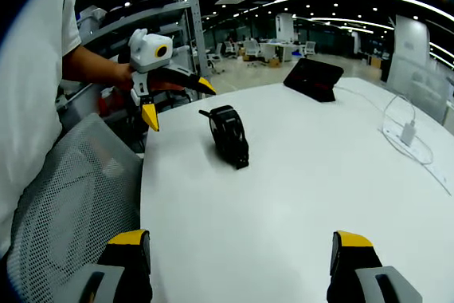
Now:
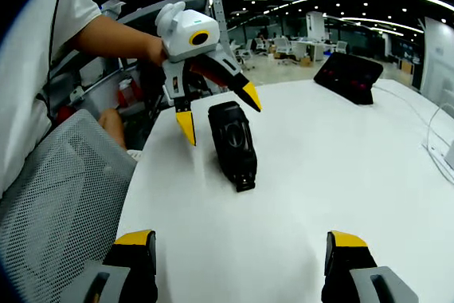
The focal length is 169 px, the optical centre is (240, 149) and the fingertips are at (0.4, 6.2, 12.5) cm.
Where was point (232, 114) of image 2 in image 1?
[230, 114]
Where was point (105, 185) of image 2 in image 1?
[119, 180]
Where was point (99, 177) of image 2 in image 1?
[112, 173]
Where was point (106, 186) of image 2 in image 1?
[119, 181]
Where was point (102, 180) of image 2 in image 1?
[115, 176]
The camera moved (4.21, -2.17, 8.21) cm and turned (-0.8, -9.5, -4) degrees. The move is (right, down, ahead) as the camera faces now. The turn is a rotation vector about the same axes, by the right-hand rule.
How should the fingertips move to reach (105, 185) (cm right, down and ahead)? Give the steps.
Same point in image 1: (119, 180)
Lens distortion: too large to triangulate
Estimated depth ≈ 21.6 cm
Right of the camera ≈ -23.2 cm
Down from the camera ≈ 6.1 cm
From the fingertips = (right, down, depth) − fingertips = (-23.2, 6.1, 21.6) − (0.4, 6.2, 12.5) = (-23.6, -0.1, 9.1) cm
Between the fingers? no
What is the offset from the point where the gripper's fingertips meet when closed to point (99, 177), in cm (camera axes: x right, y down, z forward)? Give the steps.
Same point in image 1: (112, 173)
Lens distortion: too large to triangulate
Estimated depth ≈ 21.2 cm
Right of the camera ≈ -24.4 cm
Down from the camera ≈ 4.7 cm
From the fingertips = (right, down, depth) − fingertips = (-24.4, 4.7, 21.2) − (0.4, 6.2, 12.5) = (-24.8, -1.5, 8.7) cm
Between the fingers? no
